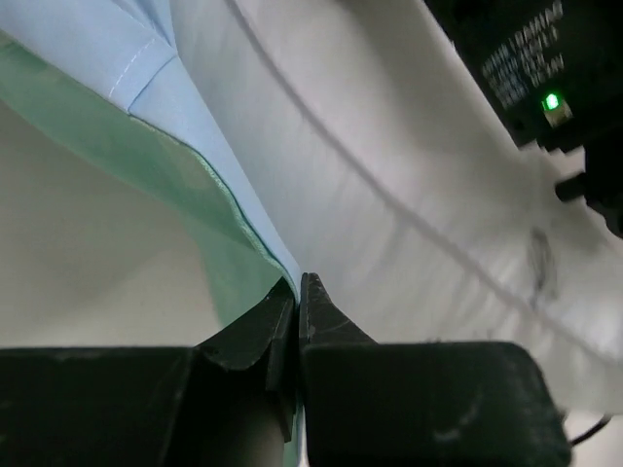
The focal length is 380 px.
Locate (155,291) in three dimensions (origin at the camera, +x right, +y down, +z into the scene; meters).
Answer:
(-0.147, 0.048, 0.350)

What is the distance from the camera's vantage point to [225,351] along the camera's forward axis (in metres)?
0.075

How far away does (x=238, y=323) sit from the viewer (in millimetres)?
94

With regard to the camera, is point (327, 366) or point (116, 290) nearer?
point (327, 366)

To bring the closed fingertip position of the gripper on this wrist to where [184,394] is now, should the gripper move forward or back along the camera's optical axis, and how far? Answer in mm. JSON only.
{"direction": "back", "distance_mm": 113}

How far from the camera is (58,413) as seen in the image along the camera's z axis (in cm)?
3.1

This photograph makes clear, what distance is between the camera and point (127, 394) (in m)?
0.032

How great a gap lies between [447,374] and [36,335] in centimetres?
37.1

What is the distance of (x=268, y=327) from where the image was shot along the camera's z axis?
0.296ft

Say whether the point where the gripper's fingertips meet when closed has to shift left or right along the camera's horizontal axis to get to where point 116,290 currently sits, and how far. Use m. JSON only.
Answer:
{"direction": "left", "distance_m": 0.171}

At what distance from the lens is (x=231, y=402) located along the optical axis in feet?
0.167

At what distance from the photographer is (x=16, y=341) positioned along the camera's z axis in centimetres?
30.2

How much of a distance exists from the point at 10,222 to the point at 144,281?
0.117 m

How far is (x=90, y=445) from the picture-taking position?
2.9 cm

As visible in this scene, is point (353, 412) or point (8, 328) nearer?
point (353, 412)

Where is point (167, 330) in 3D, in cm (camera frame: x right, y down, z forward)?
(-13.4, 8.3, 34.6)

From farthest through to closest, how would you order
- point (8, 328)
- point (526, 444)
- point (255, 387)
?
1. point (8, 328)
2. point (255, 387)
3. point (526, 444)

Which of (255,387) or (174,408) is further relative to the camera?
(255,387)

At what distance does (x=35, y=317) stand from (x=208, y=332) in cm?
14.0

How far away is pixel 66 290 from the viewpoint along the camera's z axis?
0.322m

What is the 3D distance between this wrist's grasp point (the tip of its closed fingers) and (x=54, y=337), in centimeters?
27.4

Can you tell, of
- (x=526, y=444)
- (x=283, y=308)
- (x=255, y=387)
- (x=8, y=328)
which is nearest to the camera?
(x=526, y=444)

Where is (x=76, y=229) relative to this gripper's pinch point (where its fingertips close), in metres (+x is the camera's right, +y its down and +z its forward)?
(-0.203, -0.025, 0.182)

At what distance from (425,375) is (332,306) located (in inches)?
2.87

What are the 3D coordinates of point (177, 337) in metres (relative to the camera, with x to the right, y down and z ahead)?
(-0.125, 0.090, 0.346)

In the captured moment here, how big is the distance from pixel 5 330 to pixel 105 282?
0.257 ft
